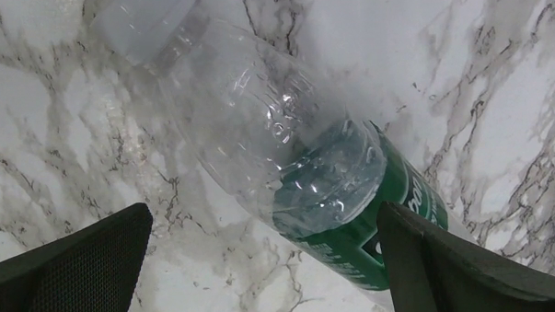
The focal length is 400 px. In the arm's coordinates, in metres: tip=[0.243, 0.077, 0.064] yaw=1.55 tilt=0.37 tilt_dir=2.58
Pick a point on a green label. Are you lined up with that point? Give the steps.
Green label: at (345, 247)
Spot straight below the gripper: (243, 137)
Error right in the picture ≈ 0.033 m
Error up in the picture ≈ -0.023 m
Picture right, in the arm's axes = (cos(yaw), sin(yaw)) = (cos(1.55), sin(1.55)) = (0.021, 1.000)
Picture up, in the arm's axes = (-sin(yaw), cos(yaw)) = (-1.000, 0.021)
Move = error right × picture right + error up × picture up = 0.033 × (0.021, 1.000) + (-0.023) × (-1.000, 0.021) = (0.024, 0.033) m
Target = tip + move = (0.243, 0.077) + (0.024, 0.033) = (0.267, 0.110) m
Distance to move = √(0.024² + 0.033²) = 0.041 m
Lined up (within 0.02 m)? 0.041 ≥ 0.02, so no
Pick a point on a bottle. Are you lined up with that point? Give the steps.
Bottle: at (326, 173)
Spot straight below the gripper: (243, 137)
Error right in the picture ≈ 0.026 m
Error up in the picture ≈ 0.009 m (measured parallel to the ground, though from here the point appears below the landing spot)
Picture right, in the arm's axes = (cos(yaw), sin(yaw)) = (cos(1.55), sin(1.55)) = (0.021, 1.000)
Picture up, in the arm's axes = (-sin(yaw), cos(yaw)) = (-1.000, 0.021)
Move = error right × picture right + error up × picture up = 0.026 × (0.021, 1.000) + 0.009 × (-1.000, 0.021) = (-0.008, 0.026) m
Target = tip + move = (0.243, 0.077) + (-0.008, 0.026) = (0.235, 0.103) m
Distance to move = √((-0.008)² + 0.026²) = 0.027 m
Lined up (within 0.02 m)? 0.027 ≥ 0.02, so no
